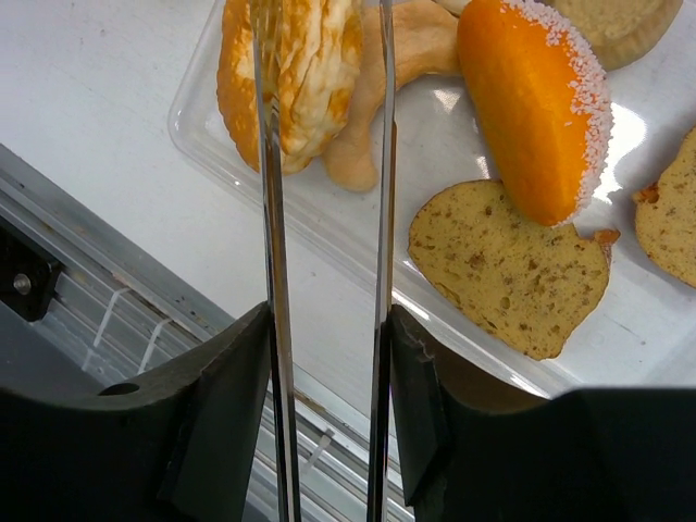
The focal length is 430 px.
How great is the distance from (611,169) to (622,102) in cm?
3.6

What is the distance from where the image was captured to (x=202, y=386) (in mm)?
79

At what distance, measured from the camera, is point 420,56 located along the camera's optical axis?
0.232 m

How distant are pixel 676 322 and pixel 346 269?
20.5cm

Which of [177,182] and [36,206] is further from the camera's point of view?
[36,206]

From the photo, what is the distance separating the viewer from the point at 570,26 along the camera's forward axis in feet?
0.626

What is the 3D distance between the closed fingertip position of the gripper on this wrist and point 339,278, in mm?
156

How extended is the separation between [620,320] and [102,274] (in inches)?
15.99

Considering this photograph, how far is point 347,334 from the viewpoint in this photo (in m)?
0.311

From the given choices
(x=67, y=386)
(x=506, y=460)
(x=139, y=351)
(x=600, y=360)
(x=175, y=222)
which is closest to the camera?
(x=506, y=460)

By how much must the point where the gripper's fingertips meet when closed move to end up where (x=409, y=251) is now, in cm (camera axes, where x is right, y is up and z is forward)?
(4.3, 2.6, 10.7)

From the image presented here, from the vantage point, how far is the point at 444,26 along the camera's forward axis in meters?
0.225

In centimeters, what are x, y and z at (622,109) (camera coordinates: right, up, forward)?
(15.4, 8.9, 23.7)

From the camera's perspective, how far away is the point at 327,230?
30.1 cm

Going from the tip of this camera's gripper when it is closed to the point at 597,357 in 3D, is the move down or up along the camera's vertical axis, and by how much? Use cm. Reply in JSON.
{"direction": "down", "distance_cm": 4.0}

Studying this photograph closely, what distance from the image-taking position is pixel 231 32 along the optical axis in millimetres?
249

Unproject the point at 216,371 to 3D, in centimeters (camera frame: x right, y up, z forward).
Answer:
(-2.7, -2.1, 8.8)

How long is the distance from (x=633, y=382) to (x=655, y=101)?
16.5 cm

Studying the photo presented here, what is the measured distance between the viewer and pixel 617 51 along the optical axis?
20.5cm

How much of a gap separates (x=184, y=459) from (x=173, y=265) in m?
0.300

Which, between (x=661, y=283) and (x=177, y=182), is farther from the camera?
(x=177, y=182)

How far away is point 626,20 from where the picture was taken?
0.197 m

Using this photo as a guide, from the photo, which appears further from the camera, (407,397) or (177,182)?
(177,182)

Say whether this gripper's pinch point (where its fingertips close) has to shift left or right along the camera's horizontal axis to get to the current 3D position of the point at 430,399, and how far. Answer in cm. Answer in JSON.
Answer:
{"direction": "right", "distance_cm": 2.1}

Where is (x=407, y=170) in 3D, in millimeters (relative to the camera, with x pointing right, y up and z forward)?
(38, 63, 278)

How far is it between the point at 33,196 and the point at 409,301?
360 millimetres

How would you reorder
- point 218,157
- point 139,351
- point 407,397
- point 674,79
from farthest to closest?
point 139,351, point 218,157, point 674,79, point 407,397
